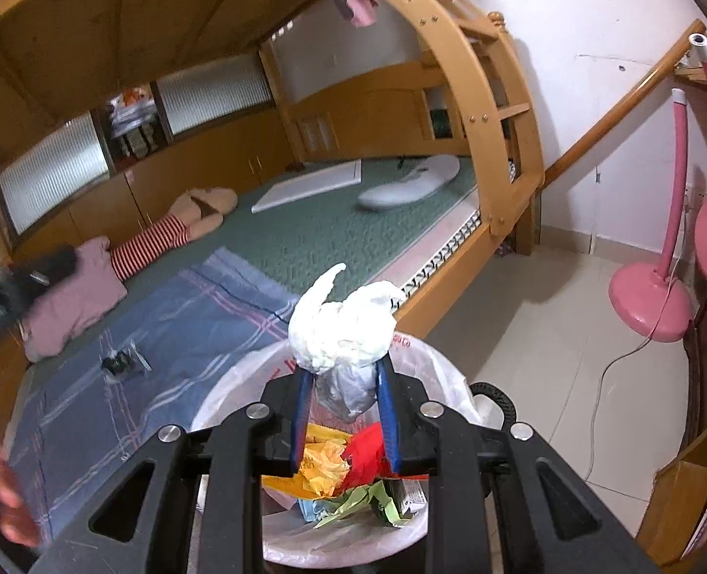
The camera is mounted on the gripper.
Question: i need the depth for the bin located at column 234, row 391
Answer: That's 30.9 centimetres.

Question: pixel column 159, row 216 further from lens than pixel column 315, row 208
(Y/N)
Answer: Y

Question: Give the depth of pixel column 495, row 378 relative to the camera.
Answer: The camera is 68.4 centimetres from pixel column 495, row 378.

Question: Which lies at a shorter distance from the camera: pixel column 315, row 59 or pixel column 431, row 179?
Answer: Pixel column 431, row 179, I think.

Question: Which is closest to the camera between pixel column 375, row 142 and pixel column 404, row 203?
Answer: Going with pixel column 404, row 203.

